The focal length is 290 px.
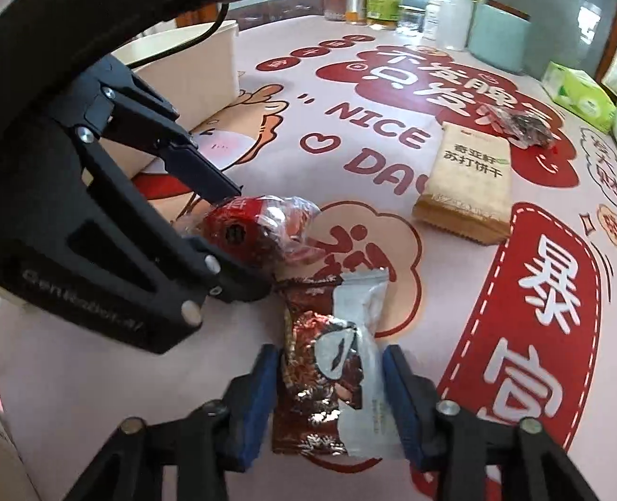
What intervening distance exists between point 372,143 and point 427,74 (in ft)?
0.68

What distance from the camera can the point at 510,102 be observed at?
28.2cm

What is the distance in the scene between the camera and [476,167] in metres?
0.18

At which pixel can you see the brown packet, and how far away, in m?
(330, 373), 0.104 m

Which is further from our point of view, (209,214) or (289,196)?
(289,196)

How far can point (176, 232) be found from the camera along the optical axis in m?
0.09

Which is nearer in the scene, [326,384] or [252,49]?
[326,384]

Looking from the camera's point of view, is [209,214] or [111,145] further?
[111,145]

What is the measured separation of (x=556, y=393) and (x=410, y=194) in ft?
0.50

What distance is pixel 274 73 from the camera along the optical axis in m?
0.32

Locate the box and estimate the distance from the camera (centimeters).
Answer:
(197, 69), 20.2 centimeters

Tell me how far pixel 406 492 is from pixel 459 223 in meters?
0.15

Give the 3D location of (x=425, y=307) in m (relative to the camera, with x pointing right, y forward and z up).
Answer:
(0.058, 0.135, -0.028)

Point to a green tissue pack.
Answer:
(577, 95)

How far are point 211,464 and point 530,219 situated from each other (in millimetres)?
228

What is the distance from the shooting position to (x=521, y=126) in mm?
224

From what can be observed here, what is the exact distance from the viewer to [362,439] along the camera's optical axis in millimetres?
91

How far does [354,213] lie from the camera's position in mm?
172

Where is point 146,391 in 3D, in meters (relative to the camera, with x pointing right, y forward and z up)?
(-0.084, 0.118, -0.068)

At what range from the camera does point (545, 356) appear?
0.364ft

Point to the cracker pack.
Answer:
(468,187)

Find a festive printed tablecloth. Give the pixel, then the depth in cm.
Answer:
(544, 282), 13.6 cm
